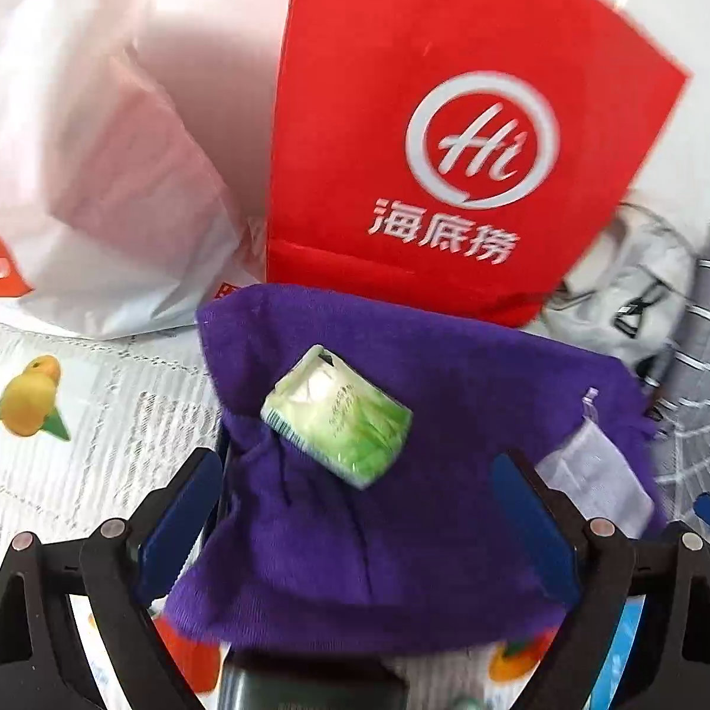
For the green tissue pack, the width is 7.7 cm.
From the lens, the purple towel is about 18.6 cm away.
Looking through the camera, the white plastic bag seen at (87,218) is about 11.9 cm away.
